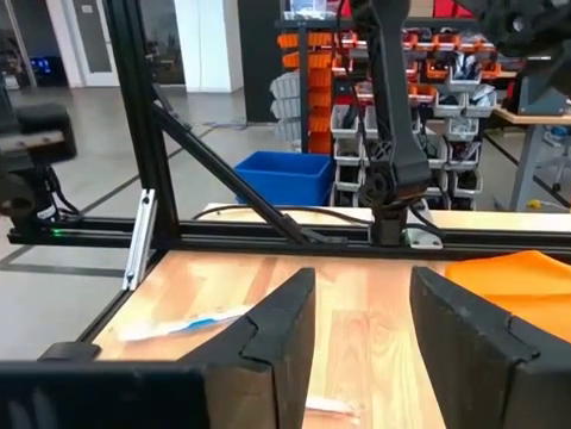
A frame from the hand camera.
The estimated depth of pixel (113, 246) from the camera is 66 centimetres.
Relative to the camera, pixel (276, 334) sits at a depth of 7 centimetres.
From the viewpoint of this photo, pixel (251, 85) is 459 centimetres away.
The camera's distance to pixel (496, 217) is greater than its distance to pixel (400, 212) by 11 centimetres.
